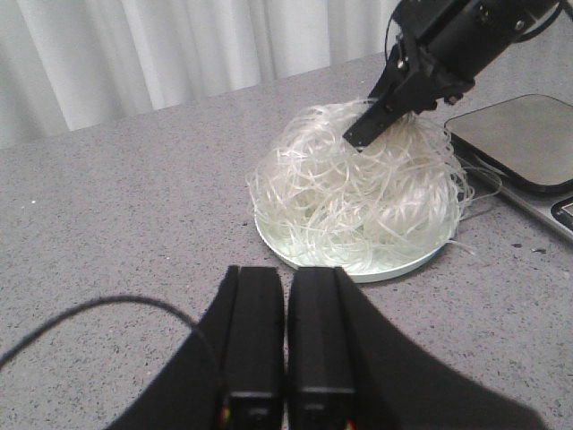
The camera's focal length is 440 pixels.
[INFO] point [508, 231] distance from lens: 37.8 cm.
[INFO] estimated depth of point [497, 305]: 32.1 cm.
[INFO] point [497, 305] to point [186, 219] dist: 29.0 cm.
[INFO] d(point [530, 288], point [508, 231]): 6.1 cm.
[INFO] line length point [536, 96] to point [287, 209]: 32.9 cm.
